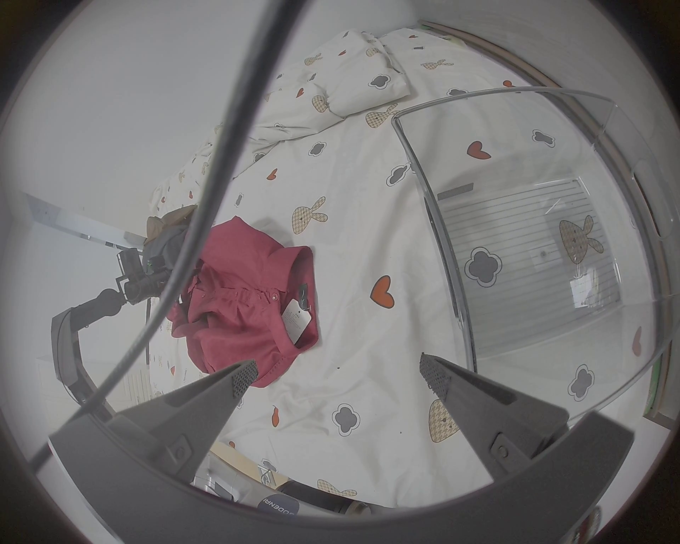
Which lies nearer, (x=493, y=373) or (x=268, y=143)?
(x=493, y=373)

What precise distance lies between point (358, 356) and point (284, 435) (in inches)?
8.80

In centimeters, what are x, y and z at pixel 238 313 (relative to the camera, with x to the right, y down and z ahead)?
(-20.6, 8.4, 34.1)

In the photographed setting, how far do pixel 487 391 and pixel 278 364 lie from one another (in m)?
0.298

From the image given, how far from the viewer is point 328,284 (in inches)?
11.18

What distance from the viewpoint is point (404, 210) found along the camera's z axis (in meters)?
0.248

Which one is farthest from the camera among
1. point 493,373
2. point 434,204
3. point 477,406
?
point 493,373

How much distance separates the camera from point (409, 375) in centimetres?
19.9

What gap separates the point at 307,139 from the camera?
0.402 meters

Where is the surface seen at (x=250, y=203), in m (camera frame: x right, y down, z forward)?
(-0.240, -0.185, 0.448)

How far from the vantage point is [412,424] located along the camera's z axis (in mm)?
181

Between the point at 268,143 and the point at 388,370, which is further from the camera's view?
the point at 268,143

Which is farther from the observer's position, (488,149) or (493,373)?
(488,149)

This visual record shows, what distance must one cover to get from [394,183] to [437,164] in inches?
2.97

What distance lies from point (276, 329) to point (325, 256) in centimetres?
13.9

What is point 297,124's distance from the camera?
14.68 inches

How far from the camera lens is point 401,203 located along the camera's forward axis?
0.823ft

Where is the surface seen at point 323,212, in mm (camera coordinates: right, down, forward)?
(-29, -108, 321)

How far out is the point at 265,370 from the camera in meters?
0.276

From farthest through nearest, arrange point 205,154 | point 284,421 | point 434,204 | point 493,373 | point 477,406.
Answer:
point 205,154, point 284,421, point 493,373, point 434,204, point 477,406

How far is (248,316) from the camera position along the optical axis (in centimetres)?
34.1

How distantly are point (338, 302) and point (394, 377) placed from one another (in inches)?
5.04

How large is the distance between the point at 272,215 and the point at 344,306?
0.270m
